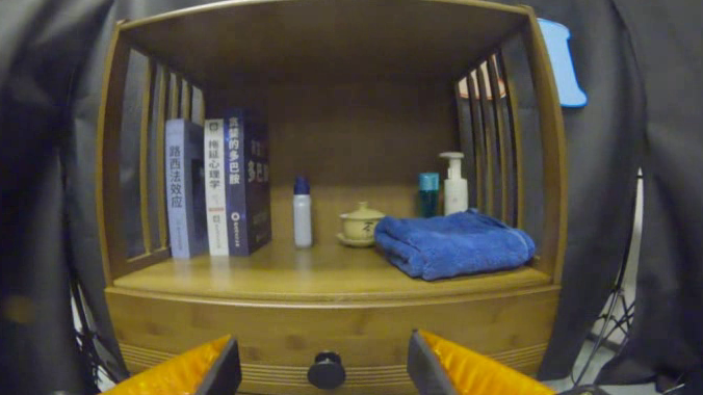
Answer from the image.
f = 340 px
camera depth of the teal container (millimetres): 601
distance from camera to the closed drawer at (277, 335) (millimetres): 311
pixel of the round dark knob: (326, 370)
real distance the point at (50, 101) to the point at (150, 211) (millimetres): 444
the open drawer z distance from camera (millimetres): not in the image
